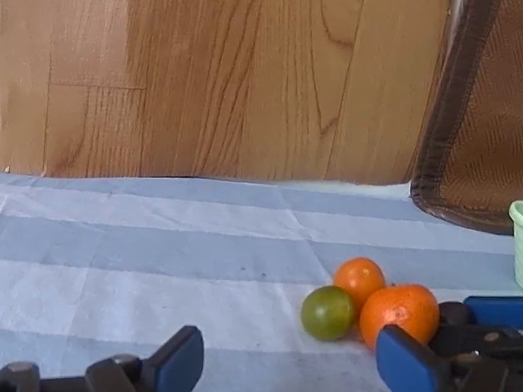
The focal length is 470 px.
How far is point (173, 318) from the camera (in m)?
0.23
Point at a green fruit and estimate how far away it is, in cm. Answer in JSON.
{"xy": [329, 309], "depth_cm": 22.3}
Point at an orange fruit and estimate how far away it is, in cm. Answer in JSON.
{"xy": [406, 306], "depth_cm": 21.6}
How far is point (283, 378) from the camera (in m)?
0.20
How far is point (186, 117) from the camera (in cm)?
39.9
